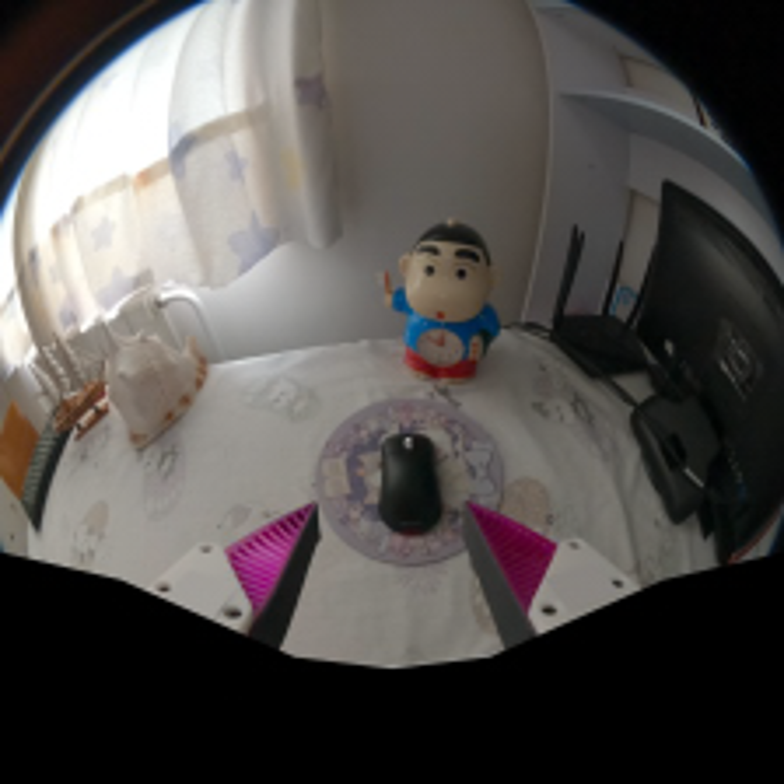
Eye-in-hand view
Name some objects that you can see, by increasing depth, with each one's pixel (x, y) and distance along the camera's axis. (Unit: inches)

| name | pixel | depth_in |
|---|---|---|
| black computer mouse | [407, 484] | 12.4 |
| cartoon boy figurine | [449, 316] | 13.6 |
| round purple mouse pad | [470, 463] | 14.1 |

